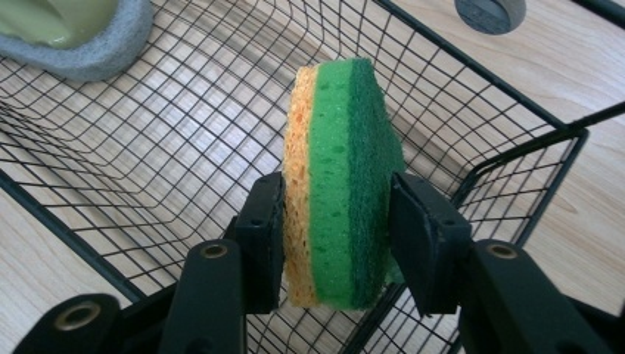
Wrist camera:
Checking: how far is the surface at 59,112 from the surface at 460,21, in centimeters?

Around 27 centimeters, point to point.

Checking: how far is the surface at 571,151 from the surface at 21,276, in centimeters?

Around 27 centimeters, point to point.

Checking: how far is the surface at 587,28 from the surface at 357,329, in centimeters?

Around 25 centimeters, point to point.

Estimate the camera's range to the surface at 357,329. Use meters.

The camera is 0.17 meters from the surface at 357,329.

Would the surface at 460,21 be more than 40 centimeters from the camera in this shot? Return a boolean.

false

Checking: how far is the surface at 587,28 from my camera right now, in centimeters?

Close to 22 centimeters.

